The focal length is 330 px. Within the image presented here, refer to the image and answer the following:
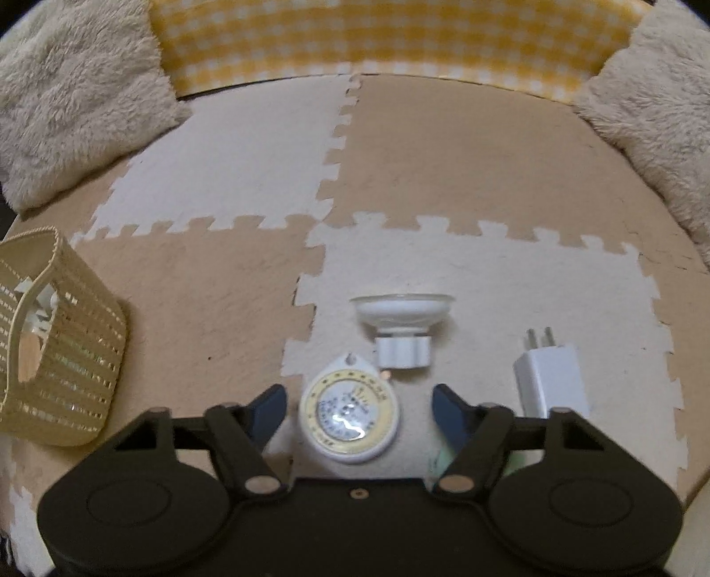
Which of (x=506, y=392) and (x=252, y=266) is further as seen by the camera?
(x=252, y=266)

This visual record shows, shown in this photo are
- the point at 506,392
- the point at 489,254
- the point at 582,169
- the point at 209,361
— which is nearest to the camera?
the point at 506,392

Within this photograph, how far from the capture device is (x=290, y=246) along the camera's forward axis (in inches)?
9.32

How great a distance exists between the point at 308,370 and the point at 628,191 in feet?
1.21

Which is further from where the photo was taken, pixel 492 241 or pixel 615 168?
pixel 615 168

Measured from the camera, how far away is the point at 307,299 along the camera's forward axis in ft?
0.70

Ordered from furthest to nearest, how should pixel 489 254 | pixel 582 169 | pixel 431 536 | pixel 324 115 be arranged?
pixel 324 115, pixel 582 169, pixel 489 254, pixel 431 536

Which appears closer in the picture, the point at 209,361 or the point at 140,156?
the point at 209,361

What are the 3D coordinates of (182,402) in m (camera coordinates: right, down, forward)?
(-0.116, 0.060, 0.185)

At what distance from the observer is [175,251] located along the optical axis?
0.24 m

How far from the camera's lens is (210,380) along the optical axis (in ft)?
0.63

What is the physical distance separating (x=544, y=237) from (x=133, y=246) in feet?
1.18

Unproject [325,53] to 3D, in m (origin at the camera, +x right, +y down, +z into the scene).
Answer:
(-0.049, -0.347, 0.350)

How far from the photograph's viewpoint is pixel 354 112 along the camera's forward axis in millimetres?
325

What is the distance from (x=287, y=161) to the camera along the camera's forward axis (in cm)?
28.7

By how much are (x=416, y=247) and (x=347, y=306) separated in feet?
0.22

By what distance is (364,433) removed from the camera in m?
0.16

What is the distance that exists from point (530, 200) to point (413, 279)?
13.8 centimetres

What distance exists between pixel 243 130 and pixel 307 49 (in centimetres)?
16.0

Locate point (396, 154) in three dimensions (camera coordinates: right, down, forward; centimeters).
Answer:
(3.1, -14.3, 28.2)

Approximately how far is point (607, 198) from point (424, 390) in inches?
10.83

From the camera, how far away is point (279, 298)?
21.6cm

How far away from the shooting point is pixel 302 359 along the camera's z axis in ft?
0.64
